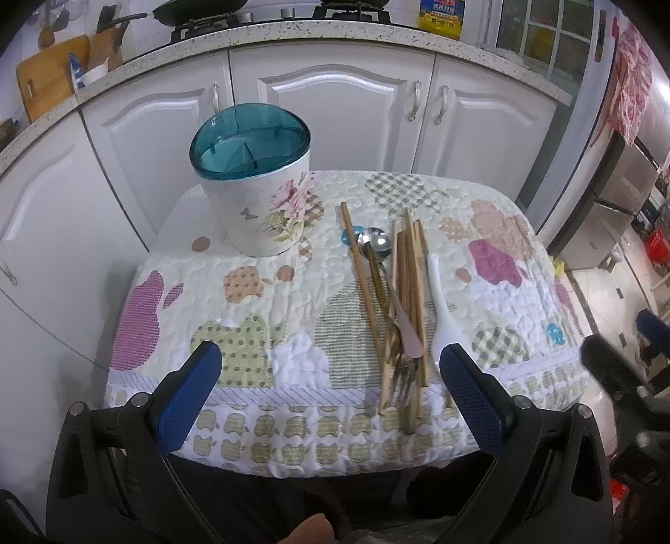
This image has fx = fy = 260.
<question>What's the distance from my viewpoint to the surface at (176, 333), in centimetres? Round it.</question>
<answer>23 centimetres</answer>
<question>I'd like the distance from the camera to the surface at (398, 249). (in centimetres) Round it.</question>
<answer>30 centimetres</answer>
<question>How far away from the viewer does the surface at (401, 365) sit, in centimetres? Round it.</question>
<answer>22 centimetres</answer>
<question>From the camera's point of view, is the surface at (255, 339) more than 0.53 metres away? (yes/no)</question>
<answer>no</answer>
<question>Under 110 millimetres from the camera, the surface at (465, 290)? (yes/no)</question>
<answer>no</answer>
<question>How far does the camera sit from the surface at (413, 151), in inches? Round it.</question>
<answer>24 inches</answer>
